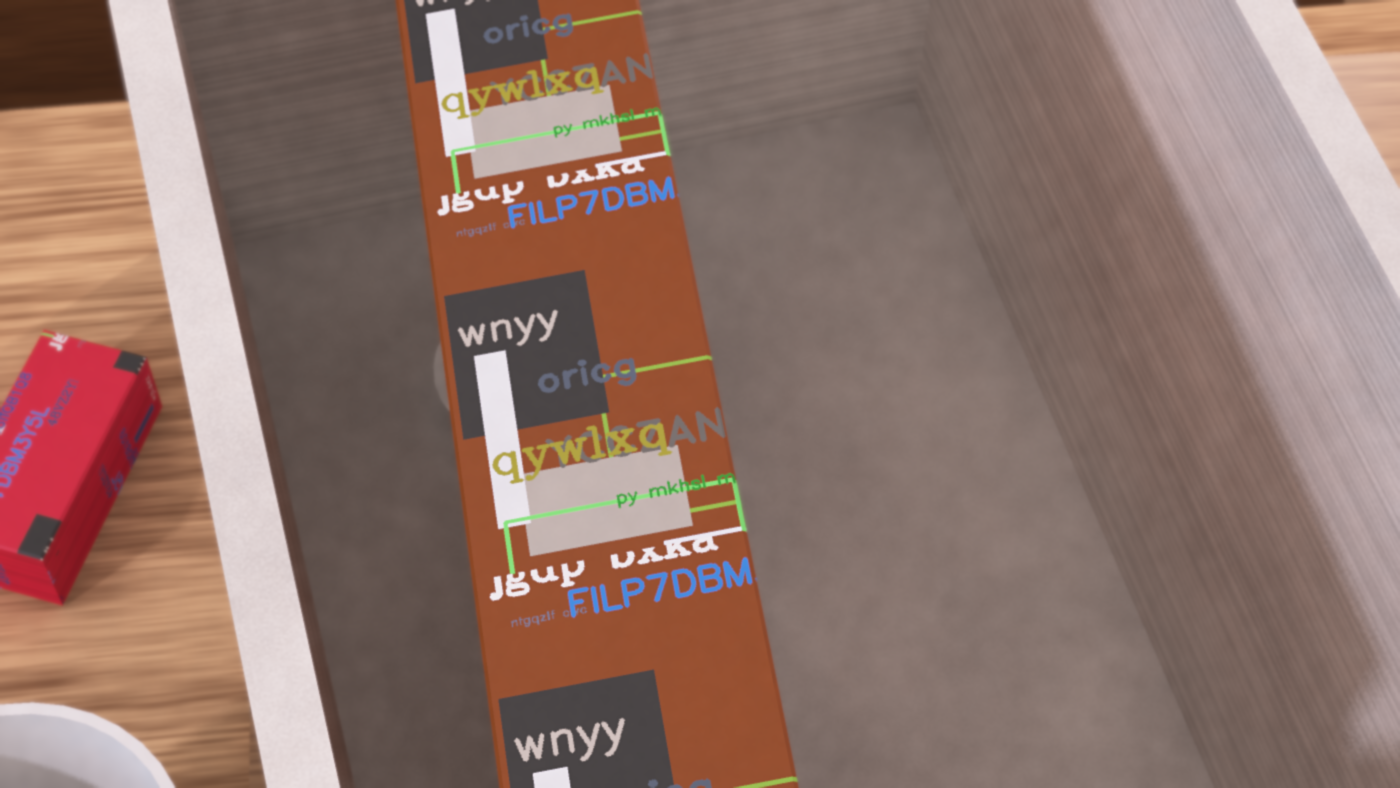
Question: Please give distance of the spot at pixel (562,3) from the box at (67,457). [mm] Digits only.
Answer: 252

Question: How far is it from the spot at pixel (786,303) over to the spot at pixel (1323,408) in mm? Digits only.
Answer: 245

Question: For my depth test, please say which of the spot at pixel (562,3) and the box at (67,457) is the farther object.
Answer: box at (67,457)

Question: Could you tell me how far apart the spot at pixel (870,347) and the spot at pixel (608,193) really are in mm? Digits only.
Answer: 267

Question: Need depth of the spot at pixel (608,193) from the camera. [mm] Digits only.
Answer: 480

Question: How far from the camera would you say the spot at pixel (786,303) is in mm? Digits only.
Answer: 744

Question: Guess how far the spot at pixel (870,347) is from the lens. [mm] Digits only.
Answer: 736

Question: the depth at the spot at pixel (914,458) in mm? Digits only.
Answer: 713

